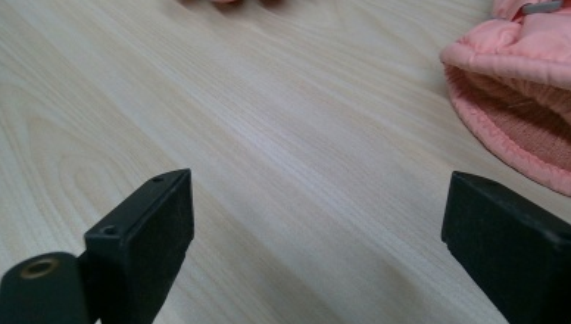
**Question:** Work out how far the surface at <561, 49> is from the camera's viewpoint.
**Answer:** 111 millimeters

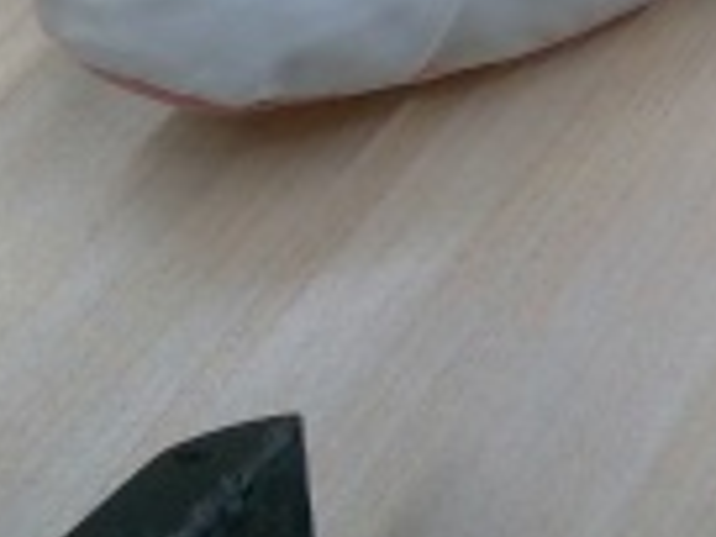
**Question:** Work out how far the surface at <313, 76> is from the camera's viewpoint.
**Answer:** 124 millimeters

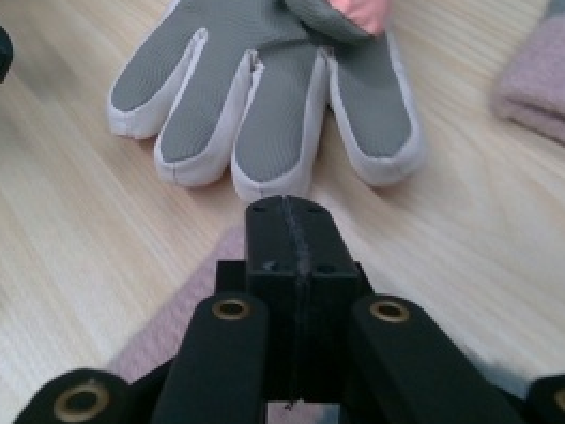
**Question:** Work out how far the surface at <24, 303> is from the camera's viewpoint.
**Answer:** 158 millimeters

